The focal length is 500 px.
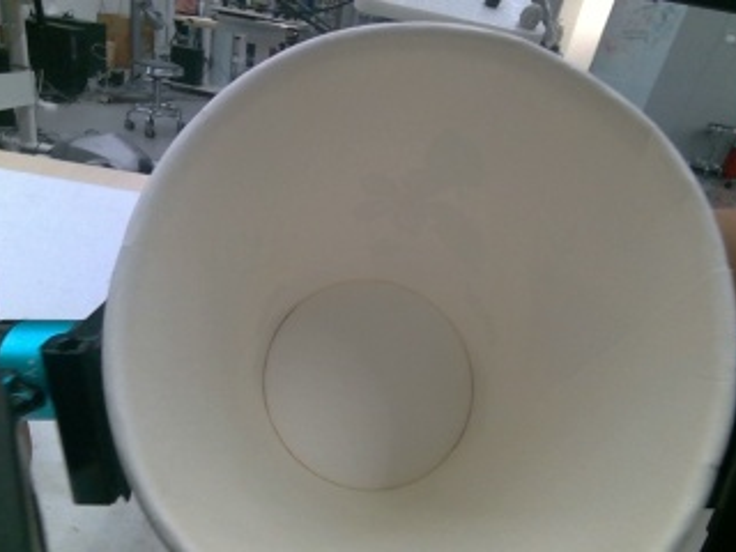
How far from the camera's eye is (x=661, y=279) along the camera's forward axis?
67mm

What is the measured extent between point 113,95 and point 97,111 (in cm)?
30.0

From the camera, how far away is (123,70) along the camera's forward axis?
3.45 metres

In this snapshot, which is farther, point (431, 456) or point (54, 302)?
point (54, 302)

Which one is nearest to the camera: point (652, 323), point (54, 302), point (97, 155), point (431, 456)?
point (652, 323)

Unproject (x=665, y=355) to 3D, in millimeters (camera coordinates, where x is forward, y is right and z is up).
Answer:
(66, 38, -10)

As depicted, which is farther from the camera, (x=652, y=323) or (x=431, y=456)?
(x=431, y=456)

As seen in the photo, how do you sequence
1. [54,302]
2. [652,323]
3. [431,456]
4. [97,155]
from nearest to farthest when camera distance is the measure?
[652,323], [431,456], [54,302], [97,155]

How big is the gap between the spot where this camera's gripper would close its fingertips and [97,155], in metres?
1.90

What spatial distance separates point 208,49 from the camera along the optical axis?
394.1 centimetres

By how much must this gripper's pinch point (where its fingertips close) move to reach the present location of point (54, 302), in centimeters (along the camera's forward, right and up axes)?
(18.9, -20.1, -1.0)

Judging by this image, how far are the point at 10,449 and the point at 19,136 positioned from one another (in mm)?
2683

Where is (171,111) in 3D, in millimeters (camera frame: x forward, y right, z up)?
(3442, -1401, 1170)

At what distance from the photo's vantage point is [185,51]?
3819mm

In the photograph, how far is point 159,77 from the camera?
11.333ft

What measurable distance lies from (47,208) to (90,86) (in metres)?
3.51

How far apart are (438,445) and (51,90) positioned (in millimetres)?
3864

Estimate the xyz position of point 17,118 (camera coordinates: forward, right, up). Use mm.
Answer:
(2126, -1588, 714)

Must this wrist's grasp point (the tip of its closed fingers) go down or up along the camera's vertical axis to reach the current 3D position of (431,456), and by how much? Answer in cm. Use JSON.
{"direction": "down", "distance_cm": 3.1}

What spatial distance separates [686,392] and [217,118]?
0.226 ft

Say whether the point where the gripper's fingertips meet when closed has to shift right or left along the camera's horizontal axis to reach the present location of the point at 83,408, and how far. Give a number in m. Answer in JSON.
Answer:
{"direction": "left", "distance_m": 0.042}

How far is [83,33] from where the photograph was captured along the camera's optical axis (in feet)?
10.18

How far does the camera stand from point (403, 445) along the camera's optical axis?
0.11 metres

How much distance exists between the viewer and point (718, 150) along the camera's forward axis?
488.0 cm

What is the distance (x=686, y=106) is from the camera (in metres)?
4.78

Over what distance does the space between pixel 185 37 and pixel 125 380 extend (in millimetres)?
4413
